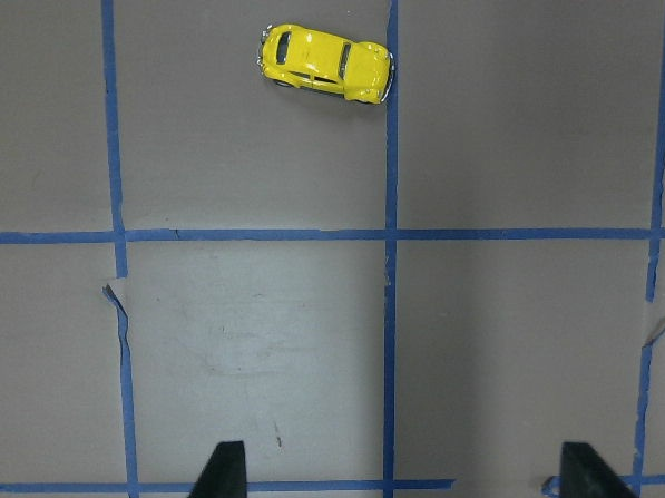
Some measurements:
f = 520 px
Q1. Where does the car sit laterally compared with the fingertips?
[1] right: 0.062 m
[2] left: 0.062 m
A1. 2

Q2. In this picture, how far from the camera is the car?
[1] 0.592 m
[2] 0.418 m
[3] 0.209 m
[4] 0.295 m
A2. 2

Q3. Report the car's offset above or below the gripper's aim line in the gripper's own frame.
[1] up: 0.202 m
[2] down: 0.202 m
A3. 1

